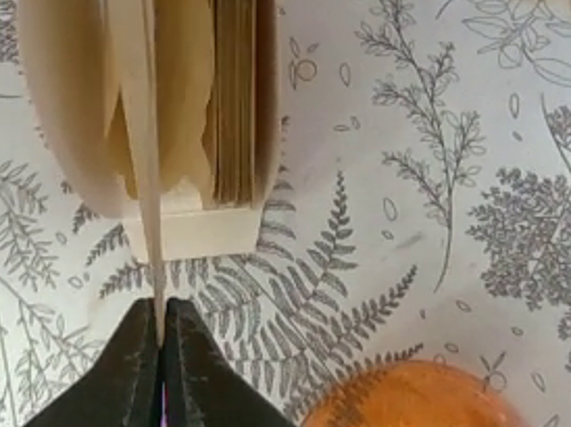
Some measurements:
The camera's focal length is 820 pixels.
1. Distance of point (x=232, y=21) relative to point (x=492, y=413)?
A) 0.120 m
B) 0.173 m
B
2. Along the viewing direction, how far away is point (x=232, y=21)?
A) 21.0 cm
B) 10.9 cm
A
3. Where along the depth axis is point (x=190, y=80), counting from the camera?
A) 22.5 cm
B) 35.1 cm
A
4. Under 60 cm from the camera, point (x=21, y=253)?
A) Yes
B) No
A
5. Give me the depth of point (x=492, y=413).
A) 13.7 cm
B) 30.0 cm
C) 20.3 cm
B
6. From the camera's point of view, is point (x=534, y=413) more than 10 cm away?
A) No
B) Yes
B
